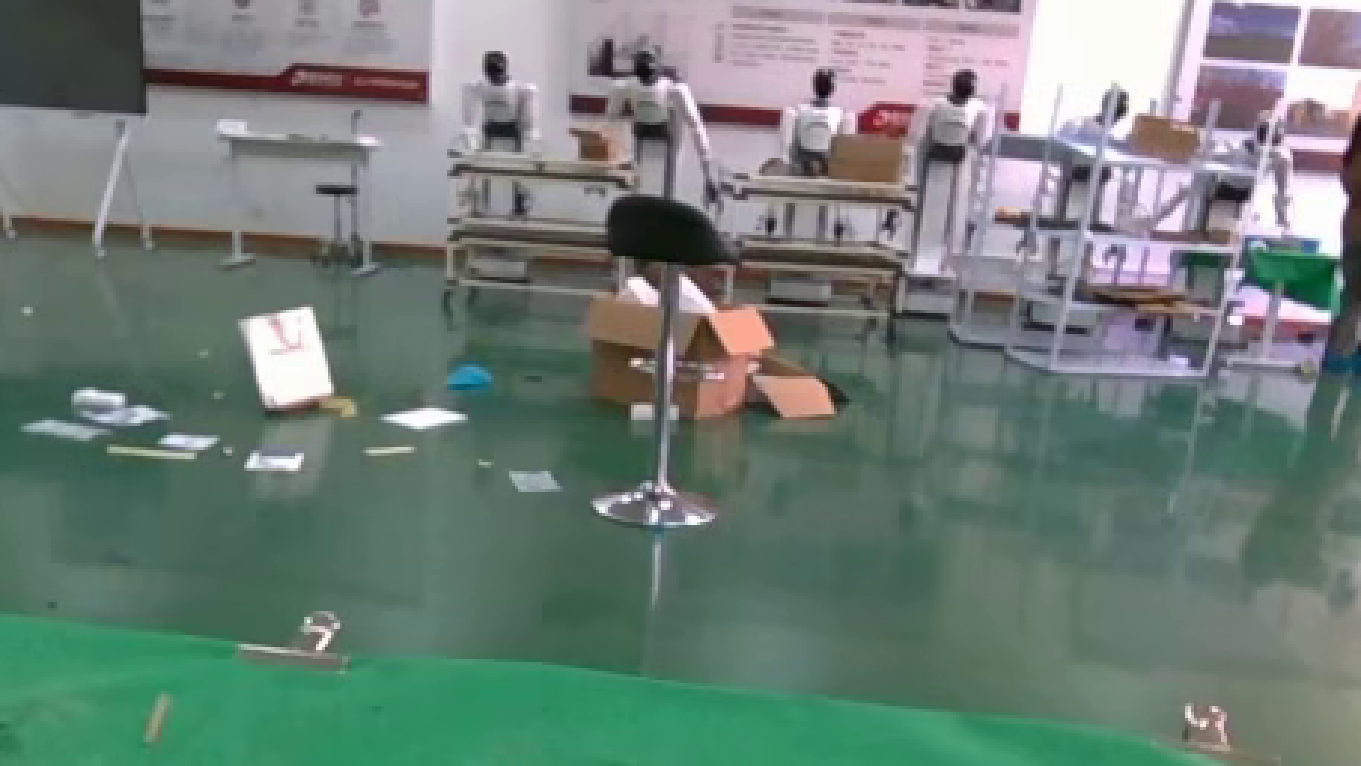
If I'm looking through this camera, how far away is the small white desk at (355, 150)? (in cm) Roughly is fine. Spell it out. five hundred thirty-four centimetres
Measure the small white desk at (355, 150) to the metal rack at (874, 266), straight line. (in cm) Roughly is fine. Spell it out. two hundred forty-one centimetres
